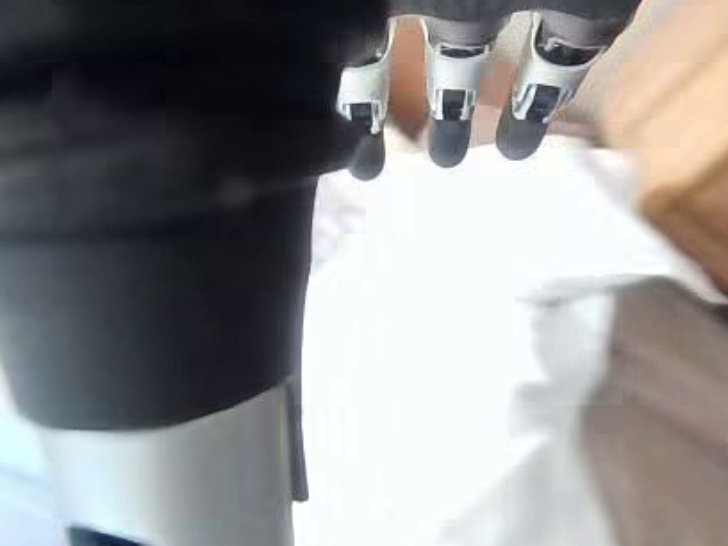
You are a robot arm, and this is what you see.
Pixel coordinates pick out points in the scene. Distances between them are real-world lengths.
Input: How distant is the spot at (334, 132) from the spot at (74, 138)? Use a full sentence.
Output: The spot at (334, 132) lies at a distance from the spot at (74, 138) of about 2.6 cm.
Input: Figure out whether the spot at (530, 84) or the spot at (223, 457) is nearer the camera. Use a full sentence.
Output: In the depth comparison of the spot at (223, 457) and the spot at (530, 84), the closer one is the spot at (223, 457).
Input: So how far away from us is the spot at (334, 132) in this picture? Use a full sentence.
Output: Judging by eye, the spot at (334, 132) is 6.1 cm from the camera.
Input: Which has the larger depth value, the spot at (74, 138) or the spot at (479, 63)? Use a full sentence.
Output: Measured from the camera, the farther of the spot at (74, 138) and the spot at (479, 63) is the spot at (479, 63).
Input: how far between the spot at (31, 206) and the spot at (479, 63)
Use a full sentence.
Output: The Euclidean distance from the spot at (31, 206) to the spot at (479, 63) measures 12.8 cm.
